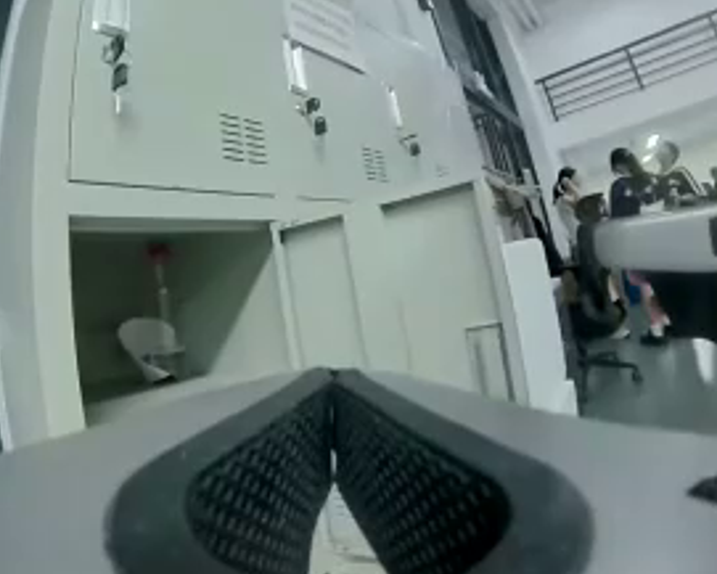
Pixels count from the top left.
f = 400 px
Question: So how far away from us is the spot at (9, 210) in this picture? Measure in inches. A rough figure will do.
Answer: Approximately 15 in

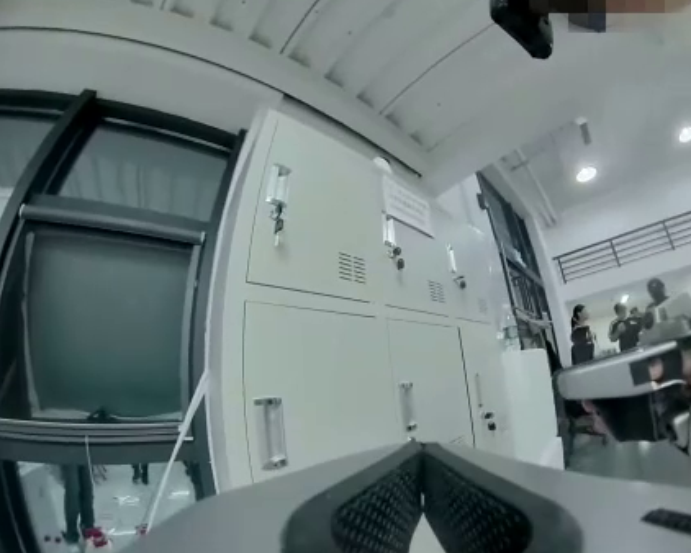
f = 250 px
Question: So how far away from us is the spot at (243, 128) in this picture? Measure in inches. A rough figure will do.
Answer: Approximately 54 in

